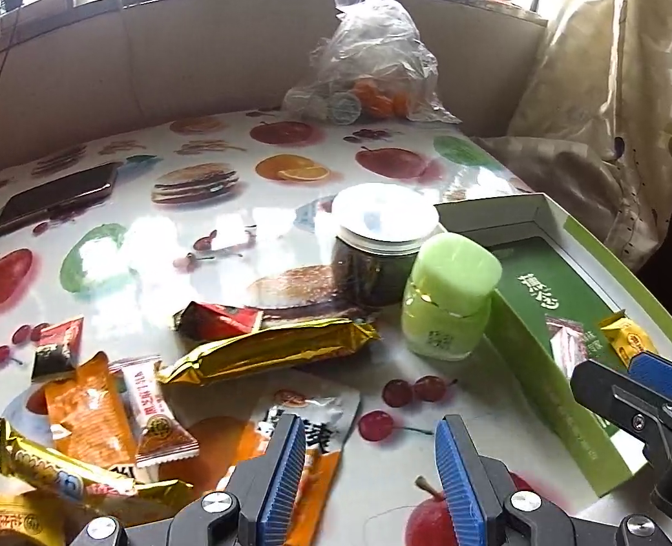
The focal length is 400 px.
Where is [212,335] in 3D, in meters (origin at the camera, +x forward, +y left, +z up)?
(0.233, 0.076, -0.036)

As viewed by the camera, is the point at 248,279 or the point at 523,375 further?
the point at 248,279

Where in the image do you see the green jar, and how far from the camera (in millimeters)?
(450, 298), 208 millimeters

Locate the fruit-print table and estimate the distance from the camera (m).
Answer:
(130,253), 0.307 m

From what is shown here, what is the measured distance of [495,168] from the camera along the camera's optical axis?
0.458 meters

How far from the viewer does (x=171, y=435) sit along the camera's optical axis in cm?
18.0

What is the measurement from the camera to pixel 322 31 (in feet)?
1.834

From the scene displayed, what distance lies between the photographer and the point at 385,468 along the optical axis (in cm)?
18.8

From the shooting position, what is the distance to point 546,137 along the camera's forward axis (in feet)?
2.258

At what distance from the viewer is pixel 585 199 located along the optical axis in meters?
0.606

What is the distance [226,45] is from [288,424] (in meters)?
0.601

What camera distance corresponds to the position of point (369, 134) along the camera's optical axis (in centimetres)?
51.5

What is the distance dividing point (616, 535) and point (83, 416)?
0.247 m

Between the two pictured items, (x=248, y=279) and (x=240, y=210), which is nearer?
(x=248, y=279)

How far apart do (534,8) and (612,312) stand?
2.301 feet

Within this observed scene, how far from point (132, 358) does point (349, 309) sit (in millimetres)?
147

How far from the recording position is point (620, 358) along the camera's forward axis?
243 mm

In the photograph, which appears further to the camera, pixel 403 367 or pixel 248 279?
pixel 248 279

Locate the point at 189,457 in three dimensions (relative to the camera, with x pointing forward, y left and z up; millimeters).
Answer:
(185, 80, -95)
